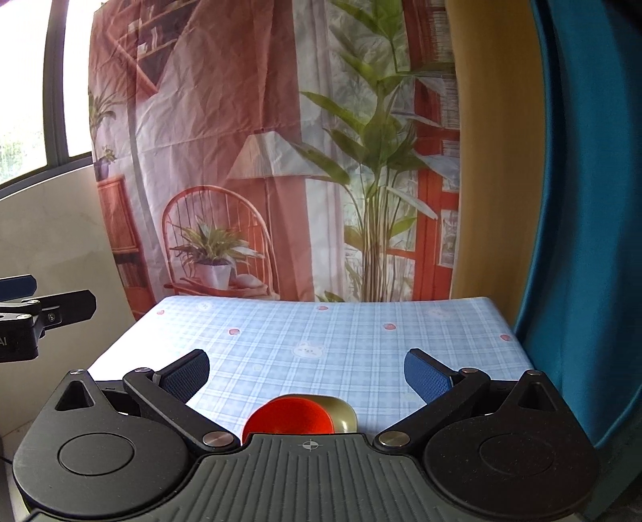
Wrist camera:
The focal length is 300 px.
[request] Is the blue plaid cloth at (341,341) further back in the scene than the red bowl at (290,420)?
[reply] Yep
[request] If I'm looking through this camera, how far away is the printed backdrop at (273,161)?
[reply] 76.4 cm
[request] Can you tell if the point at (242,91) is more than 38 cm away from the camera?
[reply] Yep
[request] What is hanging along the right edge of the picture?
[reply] It is a blue-teal curtain.
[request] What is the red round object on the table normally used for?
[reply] Holding food
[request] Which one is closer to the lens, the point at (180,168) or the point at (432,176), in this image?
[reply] The point at (432,176)
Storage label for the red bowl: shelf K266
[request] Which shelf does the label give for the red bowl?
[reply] Shelf K266
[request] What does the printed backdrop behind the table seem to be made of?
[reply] Thin, wrinkled fabric
